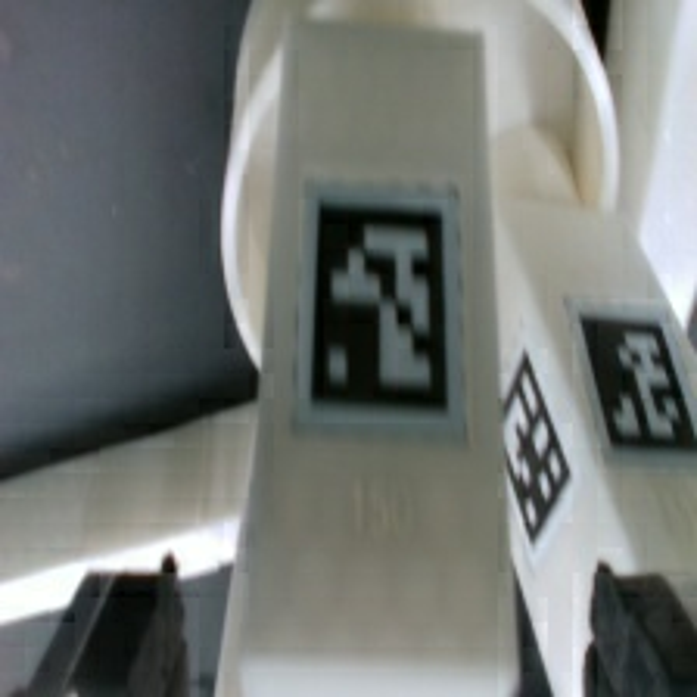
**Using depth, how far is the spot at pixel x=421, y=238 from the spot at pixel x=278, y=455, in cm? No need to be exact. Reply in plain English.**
A straight line from the spot at pixel x=421, y=238 to the spot at pixel x=278, y=455 would be 3 cm long.

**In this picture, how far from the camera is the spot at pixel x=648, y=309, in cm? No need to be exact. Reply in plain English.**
From the viewpoint of this photo, the spot at pixel x=648, y=309 is 11 cm away.

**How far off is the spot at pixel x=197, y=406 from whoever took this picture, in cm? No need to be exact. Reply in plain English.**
From where the picture was taken, the spot at pixel x=197, y=406 is about 21 cm away.

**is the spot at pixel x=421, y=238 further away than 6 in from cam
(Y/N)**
N

